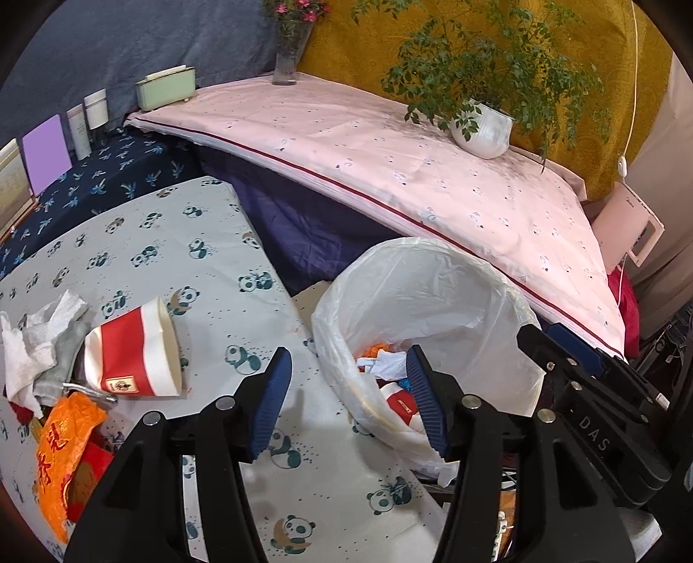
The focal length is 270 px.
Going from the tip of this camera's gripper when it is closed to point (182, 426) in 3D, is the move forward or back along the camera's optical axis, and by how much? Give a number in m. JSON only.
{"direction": "back", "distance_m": 0.064}

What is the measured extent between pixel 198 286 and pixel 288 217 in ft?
1.52

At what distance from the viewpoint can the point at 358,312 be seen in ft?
1.17

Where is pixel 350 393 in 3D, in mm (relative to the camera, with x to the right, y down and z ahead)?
(2, 86, 192)

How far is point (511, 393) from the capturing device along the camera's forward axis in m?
0.25

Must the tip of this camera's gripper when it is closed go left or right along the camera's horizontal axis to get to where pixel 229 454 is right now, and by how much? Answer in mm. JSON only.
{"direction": "left", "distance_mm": 31}

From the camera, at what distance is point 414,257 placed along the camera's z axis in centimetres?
32.8

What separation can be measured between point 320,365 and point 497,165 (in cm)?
65.0

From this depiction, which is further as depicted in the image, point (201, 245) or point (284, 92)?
point (284, 92)

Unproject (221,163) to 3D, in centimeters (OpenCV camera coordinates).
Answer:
(-35.3, -33.1, 63.4)

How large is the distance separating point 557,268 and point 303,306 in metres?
0.46

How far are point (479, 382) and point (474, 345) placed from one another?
0.06m

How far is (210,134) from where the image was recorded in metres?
0.41

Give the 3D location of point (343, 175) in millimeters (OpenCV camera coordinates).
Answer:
(-6, -147, 350)

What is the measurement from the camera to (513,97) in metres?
0.46

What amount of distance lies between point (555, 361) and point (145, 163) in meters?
0.81

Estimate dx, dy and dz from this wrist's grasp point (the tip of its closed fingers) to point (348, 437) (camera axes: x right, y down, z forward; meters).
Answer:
(0.001, 0.084, 0.048)

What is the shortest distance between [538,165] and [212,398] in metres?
1.00

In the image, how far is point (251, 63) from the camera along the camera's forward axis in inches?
31.31

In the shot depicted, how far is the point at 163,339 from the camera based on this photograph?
16.5 cm

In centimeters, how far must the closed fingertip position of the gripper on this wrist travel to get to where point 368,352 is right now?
33.8

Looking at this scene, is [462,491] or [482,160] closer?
[462,491]

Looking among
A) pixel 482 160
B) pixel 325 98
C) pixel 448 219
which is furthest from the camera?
pixel 325 98

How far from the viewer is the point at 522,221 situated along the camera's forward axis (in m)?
0.39

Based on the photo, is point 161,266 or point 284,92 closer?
point 161,266

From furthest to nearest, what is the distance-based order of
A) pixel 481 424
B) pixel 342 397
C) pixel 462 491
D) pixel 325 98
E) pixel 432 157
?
pixel 325 98, pixel 432 157, pixel 342 397, pixel 481 424, pixel 462 491

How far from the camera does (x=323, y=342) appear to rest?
0.21 meters
